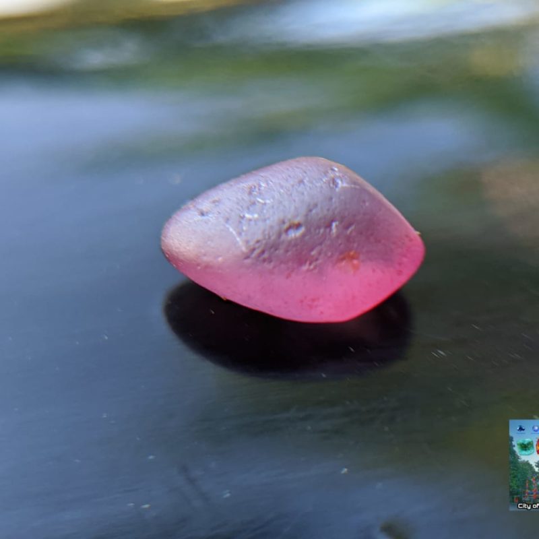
* **the translucent pink stone camera depth (inches):** 2
* **pixel (125, 292) z-depth (inches):** 2
* **pixel (25, 314) depth (inches):** 2
* **depth at pixel (74, 191) (inches):** 2
* **camera-to-pixel (319, 261) distance (inches):** 2
